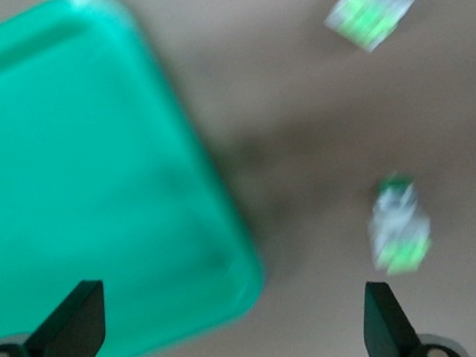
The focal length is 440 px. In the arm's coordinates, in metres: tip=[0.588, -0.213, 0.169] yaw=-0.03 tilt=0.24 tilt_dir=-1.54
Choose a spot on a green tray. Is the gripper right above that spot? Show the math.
Green tray: at (43, 187)
Where the gripper would land: (245, 130)
Error right in the picture ≈ -0.158 m
Error up in the picture ≈ -0.043 m
Picture right, in the arm's axes = (cos(yaw), sin(yaw)) = (cos(-0.03), sin(-0.03)) = (1.000, -0.030)
Picture up, in the arm's axes = (-sin(yaw), cos(yaw)) = (0.030, 1.000)
Move = error right · picture right + error up · picture up = -0.158 · (1.000, -0.030) + (-0.043) · (0.030, 1.000) = (-0.159, -0.038) m
New position = tip + move = (0.588, -0.213) + (-0.159, -0.038) = (0.429, -0.251) m
Length of the move = √((-0.159)² + (-0.038)²) = 0.163 m
Lined up (within 0.02 m)? 0.163 ≥ 0.02, so no
